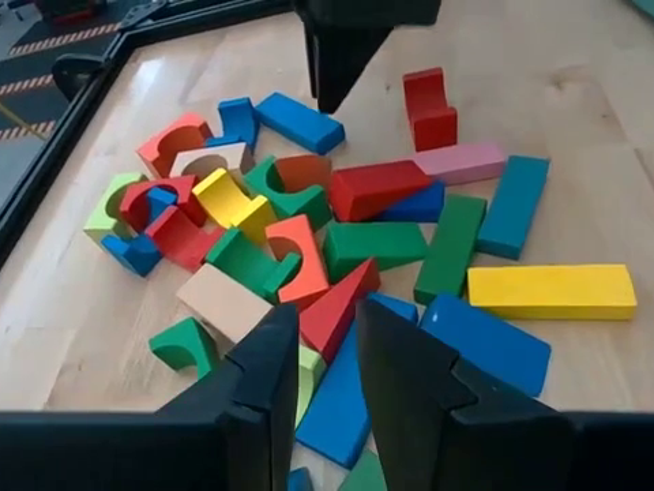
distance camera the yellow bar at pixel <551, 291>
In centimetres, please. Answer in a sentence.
The yellow bar at pixel <551, 291> sits 23.5 centimetres from the camera.
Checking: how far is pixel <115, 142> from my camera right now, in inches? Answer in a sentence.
From where the picture was taken, pixel <115, 142> is about 17.6 inches away.
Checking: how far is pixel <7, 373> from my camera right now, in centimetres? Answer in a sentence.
The estimated depth of pixel <7, 373> from the camera is 29.1 centimetres.
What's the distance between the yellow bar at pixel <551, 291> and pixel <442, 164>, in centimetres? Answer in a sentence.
A string stretched from the yellow bar at pixel <551, 291> to pixel <442, 164> would measure 11.3 centimetres.
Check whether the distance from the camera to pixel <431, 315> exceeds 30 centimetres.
No.
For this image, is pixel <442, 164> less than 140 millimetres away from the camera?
No.
